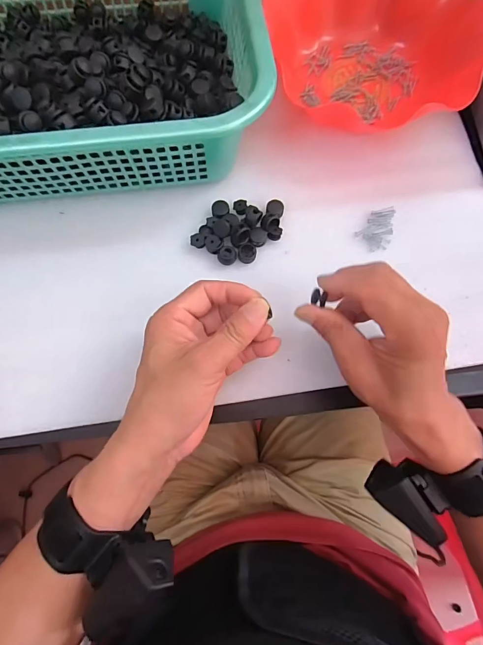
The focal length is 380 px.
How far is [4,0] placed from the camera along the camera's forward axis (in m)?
0.415

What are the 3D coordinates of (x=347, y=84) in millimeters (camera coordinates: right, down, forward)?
(118, -264, 418)

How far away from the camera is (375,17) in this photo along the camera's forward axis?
41.9 centimetres

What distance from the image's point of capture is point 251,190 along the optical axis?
15.11 inches

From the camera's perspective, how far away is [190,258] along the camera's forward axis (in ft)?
1.158

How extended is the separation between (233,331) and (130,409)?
0.277ft

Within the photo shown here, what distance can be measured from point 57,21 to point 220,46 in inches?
7.70

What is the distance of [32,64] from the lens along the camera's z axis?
1.054 ft

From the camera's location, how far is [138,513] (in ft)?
0.874

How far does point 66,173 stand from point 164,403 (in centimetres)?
22.6

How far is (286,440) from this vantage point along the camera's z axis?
50.3 cm

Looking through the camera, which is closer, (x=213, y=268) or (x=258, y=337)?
(x=258, y=337)

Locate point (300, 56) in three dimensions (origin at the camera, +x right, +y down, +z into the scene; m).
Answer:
(0.064, -0.288, 0.407)

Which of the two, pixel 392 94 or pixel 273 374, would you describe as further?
pixel 392 94

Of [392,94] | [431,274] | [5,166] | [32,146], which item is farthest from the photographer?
[392,94]

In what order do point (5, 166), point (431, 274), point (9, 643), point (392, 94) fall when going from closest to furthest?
point (9, 643) < point (5, 166) < point (431, 274) < point (392, 94)

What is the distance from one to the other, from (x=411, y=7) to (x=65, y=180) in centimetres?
40.6

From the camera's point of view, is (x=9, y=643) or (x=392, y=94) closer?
(x=9, y=643)

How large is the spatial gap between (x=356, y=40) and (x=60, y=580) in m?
0.580

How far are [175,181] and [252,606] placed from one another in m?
0.358

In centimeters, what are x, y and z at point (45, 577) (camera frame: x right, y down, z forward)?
(-12.5, 16.2, 23.9)

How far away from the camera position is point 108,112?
0.290 metres

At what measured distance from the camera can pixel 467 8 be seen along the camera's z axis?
1.237 feet
